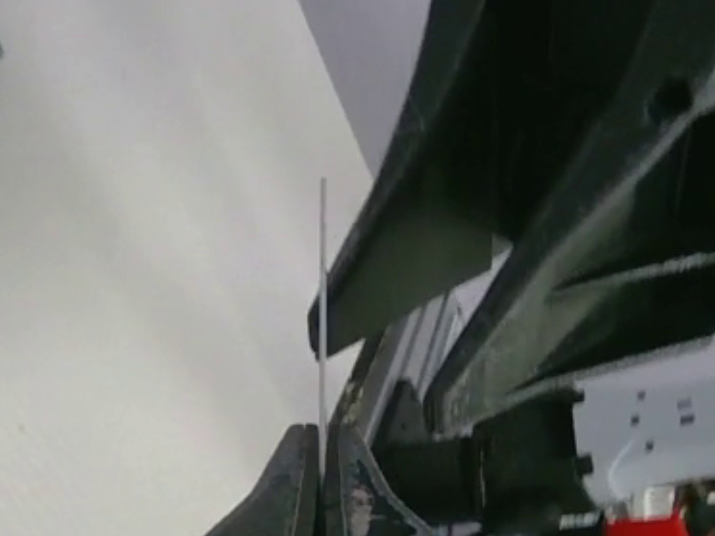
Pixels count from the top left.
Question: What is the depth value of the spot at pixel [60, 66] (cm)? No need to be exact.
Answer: It's roughly 39 centimetres from the lens.

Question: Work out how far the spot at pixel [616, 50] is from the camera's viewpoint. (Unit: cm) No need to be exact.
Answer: Looks like 20 centimetres.

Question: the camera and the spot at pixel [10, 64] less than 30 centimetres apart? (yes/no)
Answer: no

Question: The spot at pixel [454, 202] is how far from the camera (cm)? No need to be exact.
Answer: The camera is 22 centimetres from the spot at pixel [454, 202].

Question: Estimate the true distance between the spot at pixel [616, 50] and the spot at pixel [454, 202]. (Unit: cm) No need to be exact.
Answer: Straight line: 5 centimetres.

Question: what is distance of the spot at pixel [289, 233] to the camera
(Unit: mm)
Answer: The camera is 561 millimetres from the spot at pixel [289, 233].

